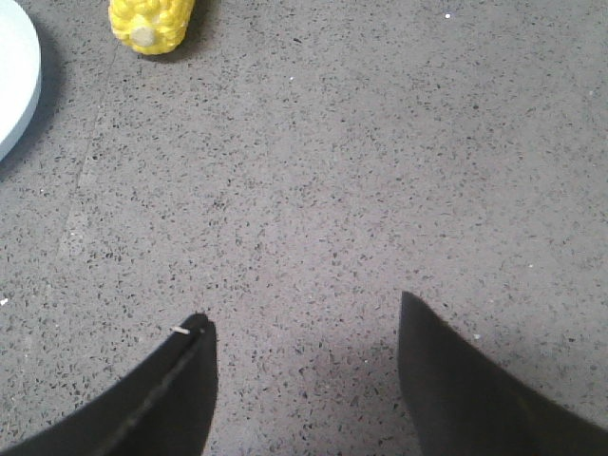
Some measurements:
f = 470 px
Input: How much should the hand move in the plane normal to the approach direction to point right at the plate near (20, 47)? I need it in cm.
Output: Shift 18.9 centimeters to the left and 6.7 centimeters up.
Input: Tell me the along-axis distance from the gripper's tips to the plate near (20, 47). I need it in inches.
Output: 9.1 inches in the pointing direction.
